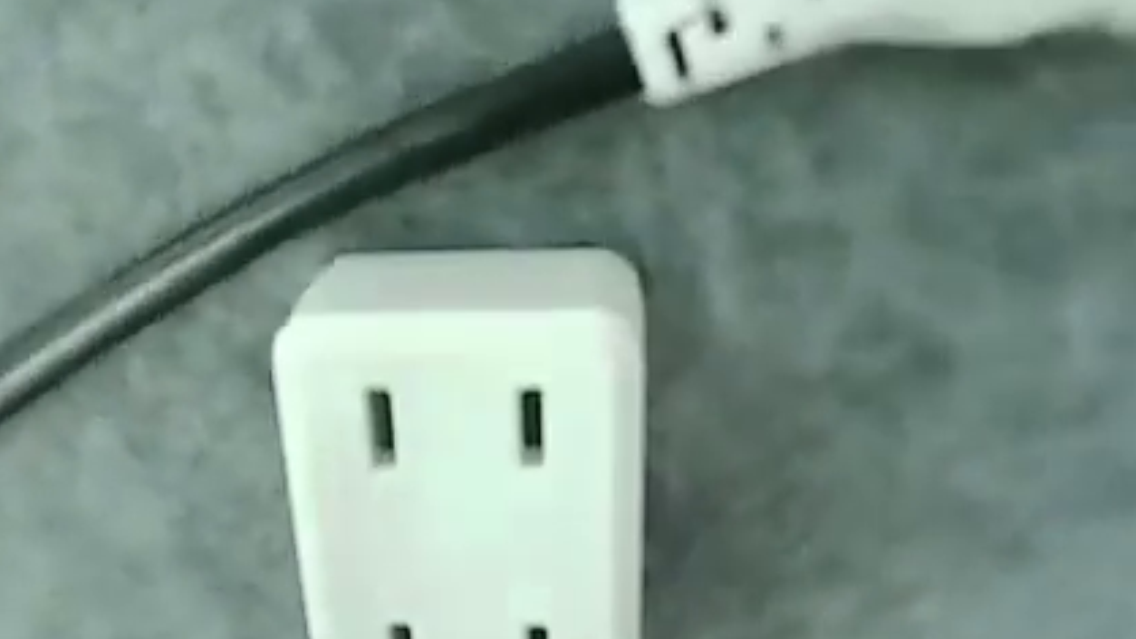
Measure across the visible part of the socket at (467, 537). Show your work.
Real size: about 3.0 cm
Edges: (298, 541), (643, 533)
Size in the image = sqrt((643 - 298)^2 + (541 - 533)^2) = 345 px
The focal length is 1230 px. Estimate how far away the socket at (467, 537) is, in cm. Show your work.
Depth = focal length * real size / size in the image = 1230 * 3.0 / 345 = 10.7 cm
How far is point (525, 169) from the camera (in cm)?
10.8
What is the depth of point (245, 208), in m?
0.106
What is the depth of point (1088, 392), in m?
0.112
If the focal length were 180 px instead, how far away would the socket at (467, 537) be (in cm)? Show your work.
Depth = focal length * real size / size in the image = 180 * 3.0 / 345 = 1.6 cm
